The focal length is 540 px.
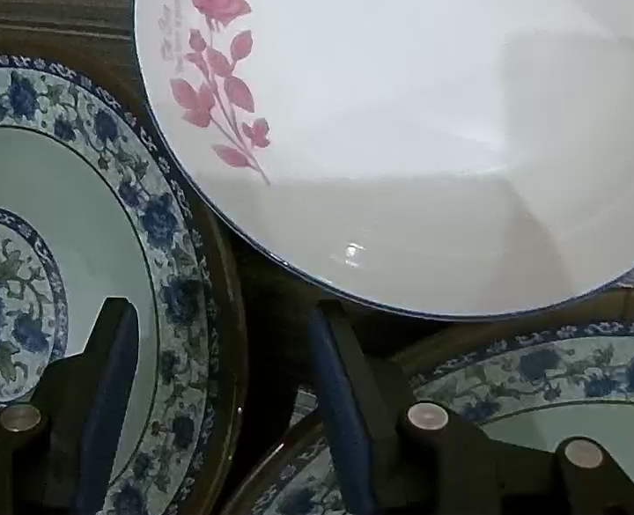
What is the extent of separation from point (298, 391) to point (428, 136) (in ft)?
0.240

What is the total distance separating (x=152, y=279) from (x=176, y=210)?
22 mm

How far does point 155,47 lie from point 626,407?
0.151 meters

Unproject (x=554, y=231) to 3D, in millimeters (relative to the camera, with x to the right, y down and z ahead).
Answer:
(57, -4, 121)

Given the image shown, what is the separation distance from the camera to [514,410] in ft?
0.406

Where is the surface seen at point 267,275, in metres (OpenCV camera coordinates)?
(-0.013, 0.005, 0.143)

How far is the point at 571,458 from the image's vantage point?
2.92 inches

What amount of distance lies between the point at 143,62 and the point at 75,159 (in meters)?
0.045

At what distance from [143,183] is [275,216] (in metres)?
0.042

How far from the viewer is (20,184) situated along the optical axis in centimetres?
15.6

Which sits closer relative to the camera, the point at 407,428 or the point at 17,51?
the point at 407,428

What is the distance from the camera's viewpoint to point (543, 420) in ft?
0.403

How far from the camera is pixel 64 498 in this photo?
0.064 meters

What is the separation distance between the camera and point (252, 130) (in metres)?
0.134

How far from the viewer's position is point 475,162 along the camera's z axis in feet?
0.420

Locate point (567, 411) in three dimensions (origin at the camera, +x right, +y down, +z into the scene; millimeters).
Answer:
(63, 40, 122)

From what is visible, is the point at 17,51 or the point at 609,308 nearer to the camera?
the point at 609,308

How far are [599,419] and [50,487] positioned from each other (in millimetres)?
121

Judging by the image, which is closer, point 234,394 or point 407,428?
point 407,428

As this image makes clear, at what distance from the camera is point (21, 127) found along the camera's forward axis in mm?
151

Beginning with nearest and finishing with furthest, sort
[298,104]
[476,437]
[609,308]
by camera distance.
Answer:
[476,437] → [609,308] → [298,104]

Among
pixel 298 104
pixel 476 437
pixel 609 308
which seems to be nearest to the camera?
pixel 476 437

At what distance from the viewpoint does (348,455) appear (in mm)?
83
